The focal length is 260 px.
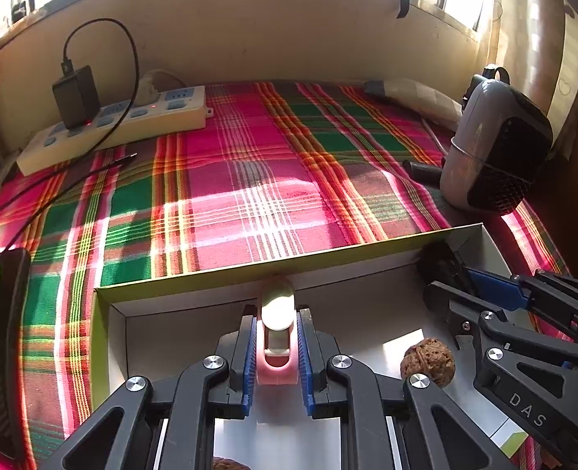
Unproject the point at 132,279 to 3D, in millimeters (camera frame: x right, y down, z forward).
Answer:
(-92, 26, 129)

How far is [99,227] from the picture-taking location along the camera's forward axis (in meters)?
0.149

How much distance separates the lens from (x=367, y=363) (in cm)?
11.7

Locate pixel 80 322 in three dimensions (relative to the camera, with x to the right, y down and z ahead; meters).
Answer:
(-0.122, 0.050, 0.105)

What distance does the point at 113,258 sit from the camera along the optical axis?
0.444ft

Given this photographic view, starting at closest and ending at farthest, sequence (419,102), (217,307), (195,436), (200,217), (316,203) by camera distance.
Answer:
(195,436), (217,307), (200,217), (316,203), (419,102)

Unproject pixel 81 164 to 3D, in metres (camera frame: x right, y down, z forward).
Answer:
(-0.215, -0.078, 0.194)

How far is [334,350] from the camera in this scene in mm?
85

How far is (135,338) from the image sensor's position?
0.108 m

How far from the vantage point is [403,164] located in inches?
9.46

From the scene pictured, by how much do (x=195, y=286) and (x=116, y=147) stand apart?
0.208 metres

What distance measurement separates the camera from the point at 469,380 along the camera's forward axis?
111mm

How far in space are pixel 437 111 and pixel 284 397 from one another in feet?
1.338

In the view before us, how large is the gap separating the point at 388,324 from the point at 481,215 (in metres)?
0.172

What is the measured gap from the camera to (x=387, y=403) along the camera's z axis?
6.1 centimetres

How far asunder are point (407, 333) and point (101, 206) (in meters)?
0.233

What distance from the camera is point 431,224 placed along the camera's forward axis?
191 mm

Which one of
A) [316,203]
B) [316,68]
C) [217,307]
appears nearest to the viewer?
[217,307]

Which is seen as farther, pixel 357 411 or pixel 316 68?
pixel 316 68

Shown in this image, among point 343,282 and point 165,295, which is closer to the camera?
point 165,295

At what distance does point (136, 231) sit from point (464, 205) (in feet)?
0.881

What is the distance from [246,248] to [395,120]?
298mm
